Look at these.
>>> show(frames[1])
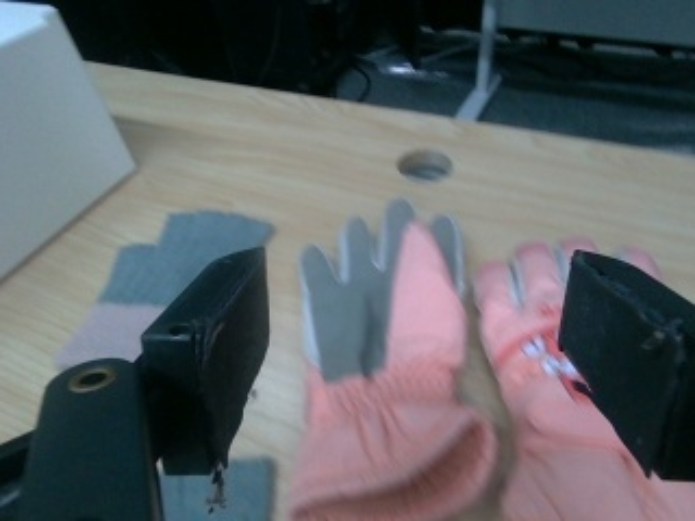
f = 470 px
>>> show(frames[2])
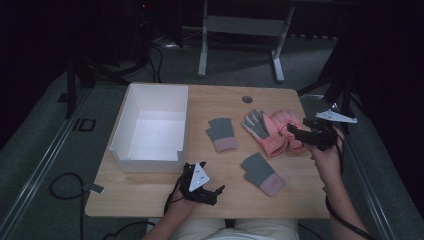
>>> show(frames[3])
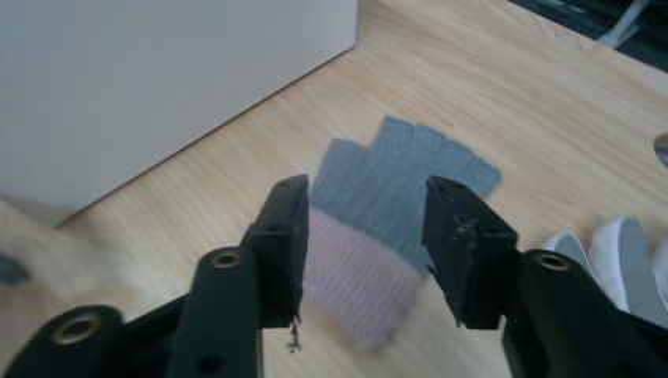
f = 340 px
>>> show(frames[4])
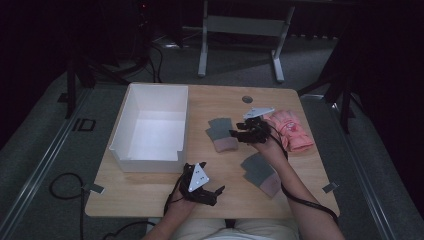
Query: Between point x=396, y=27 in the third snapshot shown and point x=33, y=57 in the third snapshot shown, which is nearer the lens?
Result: point x=33, y=57 in the third snapshot shown
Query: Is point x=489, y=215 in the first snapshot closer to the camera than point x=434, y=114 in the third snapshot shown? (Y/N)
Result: N
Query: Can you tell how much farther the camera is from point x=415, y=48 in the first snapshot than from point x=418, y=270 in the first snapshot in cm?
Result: 151.2
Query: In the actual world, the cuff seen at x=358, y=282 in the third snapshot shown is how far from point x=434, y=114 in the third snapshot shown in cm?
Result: 15.3
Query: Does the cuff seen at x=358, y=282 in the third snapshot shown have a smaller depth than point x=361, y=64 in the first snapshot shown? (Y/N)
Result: Y
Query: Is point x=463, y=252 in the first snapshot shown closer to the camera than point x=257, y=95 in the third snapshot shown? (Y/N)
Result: N
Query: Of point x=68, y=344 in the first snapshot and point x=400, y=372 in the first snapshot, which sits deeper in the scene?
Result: point x=68, y=344 in the first snapshot
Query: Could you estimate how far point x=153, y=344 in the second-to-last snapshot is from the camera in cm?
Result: 6.4
